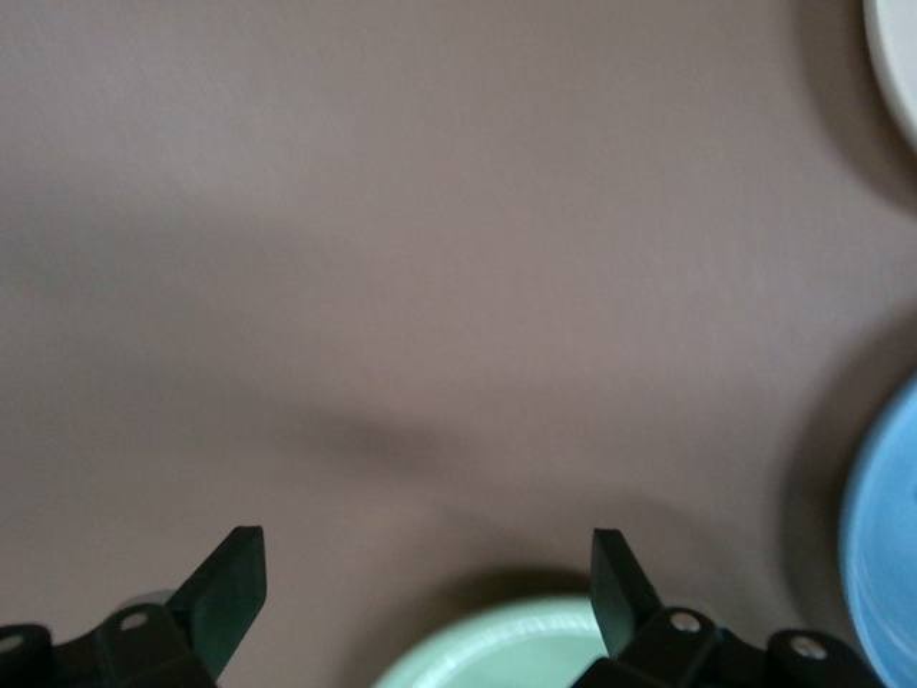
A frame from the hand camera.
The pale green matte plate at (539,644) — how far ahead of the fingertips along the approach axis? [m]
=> Around 0.072 m
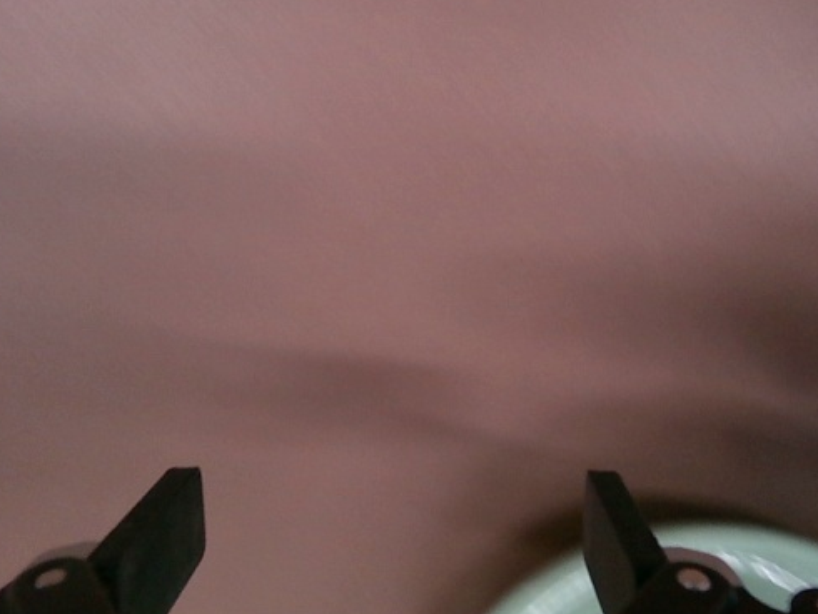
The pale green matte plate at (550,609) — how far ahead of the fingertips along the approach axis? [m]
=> Around 0.075 m
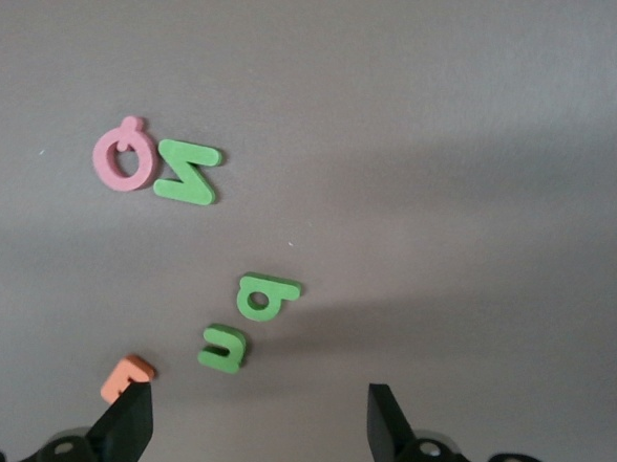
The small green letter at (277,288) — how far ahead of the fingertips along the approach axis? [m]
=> Around 0.056 m
